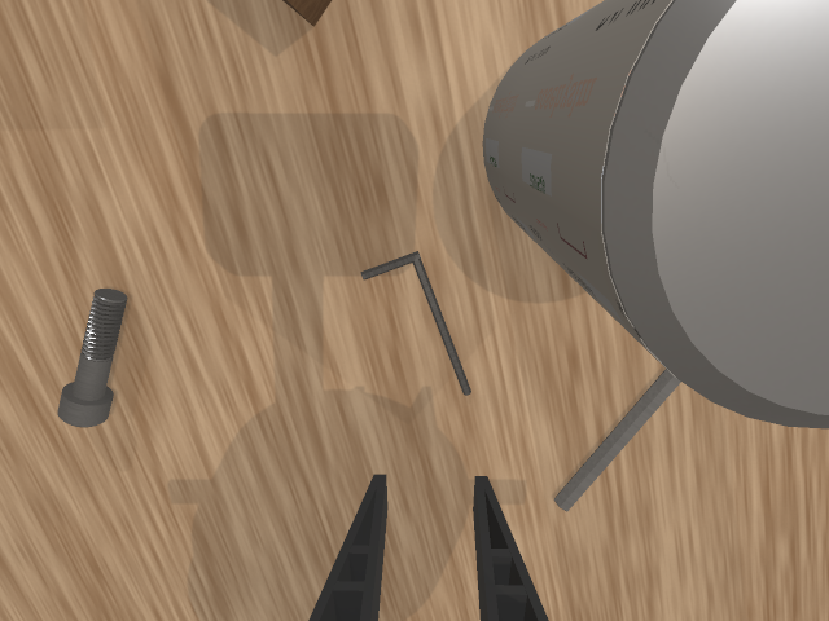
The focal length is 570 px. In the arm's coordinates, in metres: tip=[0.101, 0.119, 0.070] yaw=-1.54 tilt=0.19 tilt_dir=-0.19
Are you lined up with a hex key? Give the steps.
Hex key: pixel (433, 305)
Spot straight below the gripper: (422, 361)
Gap right in the image ≈ 0.004 m
Gap up in the image ≈ 0.022 m
Image right, in the arm's axes = (cos(yaw), sin(yaw)) = (cos(-1.54), sin(-1.54)) = (0.031, -1.000)
Image up, in the arm's axes = (-sin(yaw), cos(yaw)) = (1.000, 0.031)
Move = gap right · image right + gap up · image up = 0.004 · (0.031, -1.000) + 0.022 · (1.000, 0.031) = (0.022, -0.003) m
Target = tip + move = (0.101, 0.119) + (0.022, -0.003) = (0.123, 0.116) m
Length of the move = √(0.022² + (-0.003)²) = 0.022 m
Lined up (within 0.02 m)? 0.022 ≥ 0.02, so no
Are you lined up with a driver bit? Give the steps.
Driver bit: pixel (617, 440)
Spot straight below the gripper: (422, 361)
Gap right in the image ≈ 0.069 m
Gap up in the image ≈ -0.028 m
Image right, in the arm's axes = (cos(yaw), sin(yaw)) = (cos(-1.54), sin(-1.54)) = (0.031, -1.000)
Image up, in the arm's axes = (-sin(yaw), cos(yaw)) = (1.000, 0.031)
Move = gap right · image right + gap up · image up = 0.069 · (0.031, -1.000) + (-0.028) · (1.000, 0.031) = (-0.026, -0.070) m
Target = tip + move = (0.101, 0.119) + (-0.026, -0.070) = (0.075, 0.049) m
Length of the move = √((-0.026)² + (-0.070)²) = 0.075 m
Lined up (within 0.02 m)? 0.075 ≥ 0.02, so no
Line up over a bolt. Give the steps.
Bolt: pixel (95, 362)
Spot straight below the gripper: (422, 361)
Gap right in the image ≈ -0.107 m
Gap up in the image ≈ 0.006 m
Image right, in the arm's axes = (cos(yaw), sin(yaw)) = (cos(-1.54), sin(-1.54)) = (0.031, -1.000)
Image up, in the arm's axes = (-sin(yaw), cos(yaw)) = (1.000, 0.031)
Move = gap right · image right + gap up · image up = -0.107 · (0.031, -1.000) + 0.006 · (1.000, 0.031) = (0.003, 0.107) m
Target = tip + move = (0.101, 0.119) + (0.003, 0.107) = (0.104, 0.226) m
Length of the move = √(0.003² + 0.107²) = 0.107 m
Lined up before moving (within 0.02 m)? 0.107 ≥ 0.02, so no
